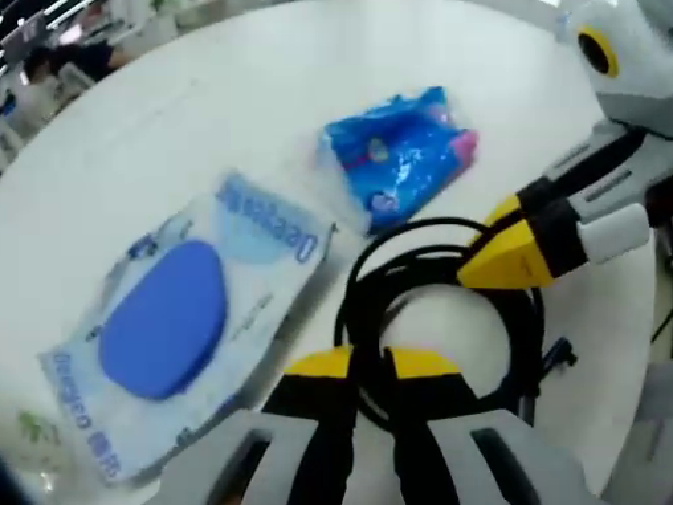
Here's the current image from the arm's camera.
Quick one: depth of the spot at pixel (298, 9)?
63.1 cm

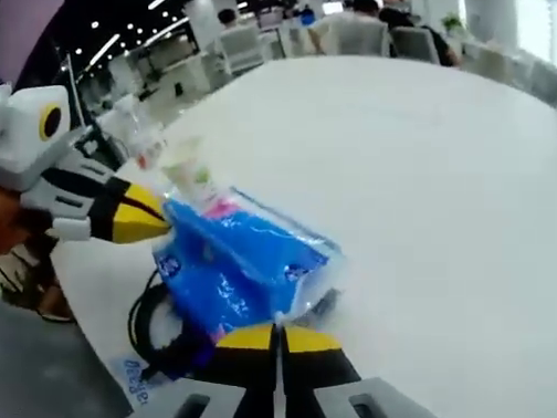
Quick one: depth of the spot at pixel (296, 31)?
306.5 cm

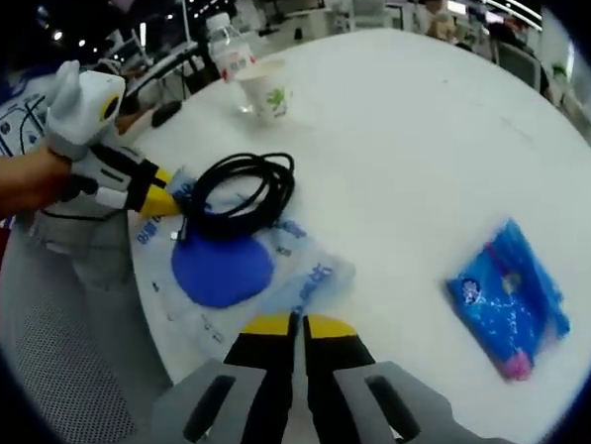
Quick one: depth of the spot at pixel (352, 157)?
20.4 cm

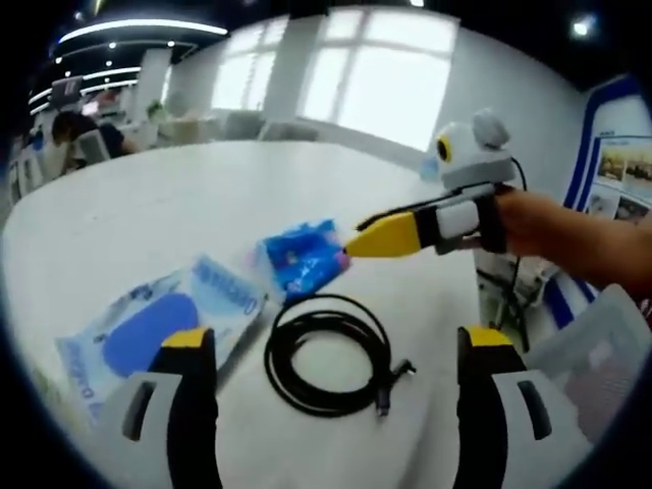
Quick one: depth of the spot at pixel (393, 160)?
212.6 cm

